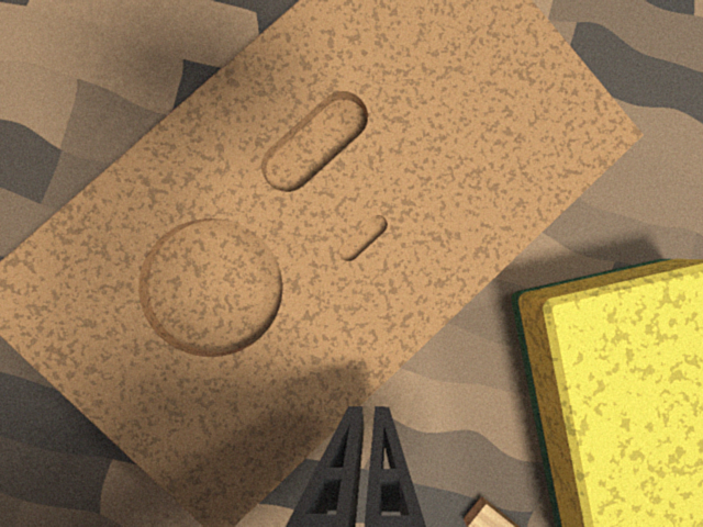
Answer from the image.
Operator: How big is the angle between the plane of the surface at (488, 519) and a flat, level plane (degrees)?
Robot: 0
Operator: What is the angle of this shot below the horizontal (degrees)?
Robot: 89
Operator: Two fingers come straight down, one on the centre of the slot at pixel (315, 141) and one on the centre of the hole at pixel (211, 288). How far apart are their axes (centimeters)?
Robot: 6
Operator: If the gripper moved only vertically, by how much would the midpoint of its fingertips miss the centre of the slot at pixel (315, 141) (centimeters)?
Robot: 8
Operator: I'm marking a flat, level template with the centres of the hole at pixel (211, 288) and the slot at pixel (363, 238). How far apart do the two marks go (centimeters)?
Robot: 5
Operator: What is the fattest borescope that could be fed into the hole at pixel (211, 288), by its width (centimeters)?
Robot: 4
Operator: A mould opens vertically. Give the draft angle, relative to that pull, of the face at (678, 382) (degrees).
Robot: 90
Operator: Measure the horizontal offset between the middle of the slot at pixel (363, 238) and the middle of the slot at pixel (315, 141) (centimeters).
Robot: 3
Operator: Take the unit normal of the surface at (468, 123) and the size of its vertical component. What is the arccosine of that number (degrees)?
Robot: 0
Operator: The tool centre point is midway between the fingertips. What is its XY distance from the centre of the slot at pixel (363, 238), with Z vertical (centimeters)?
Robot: 5
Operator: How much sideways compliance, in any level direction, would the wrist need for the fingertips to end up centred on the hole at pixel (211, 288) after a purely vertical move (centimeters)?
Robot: 6
